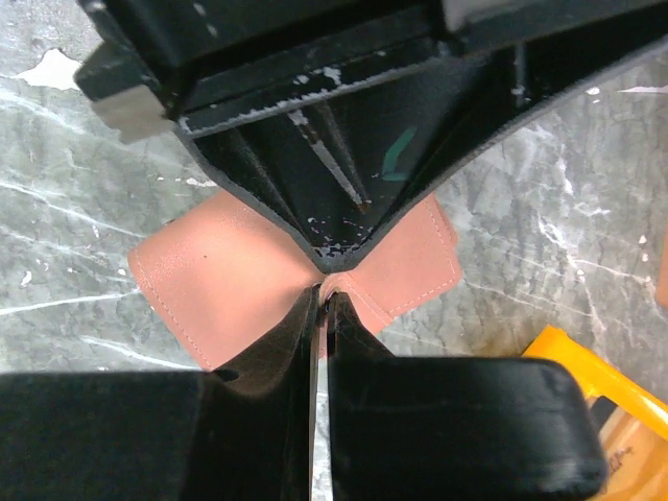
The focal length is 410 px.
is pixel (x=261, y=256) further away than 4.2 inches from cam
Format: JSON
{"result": true}
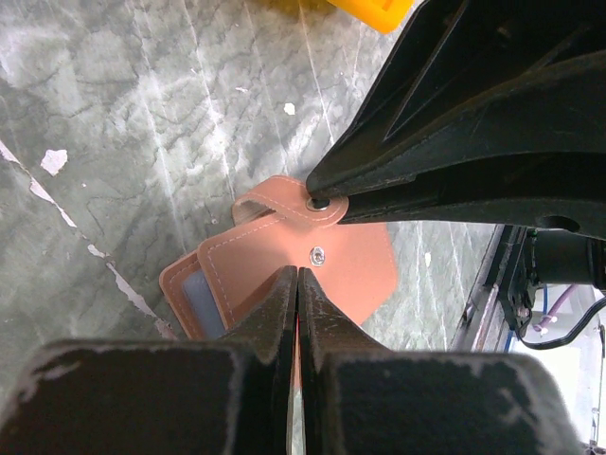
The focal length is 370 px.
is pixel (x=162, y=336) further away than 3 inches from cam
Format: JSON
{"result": true}
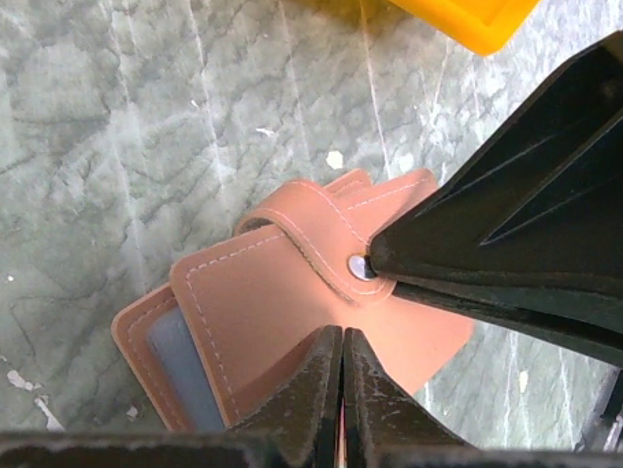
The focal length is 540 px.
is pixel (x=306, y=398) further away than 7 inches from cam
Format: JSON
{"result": false}
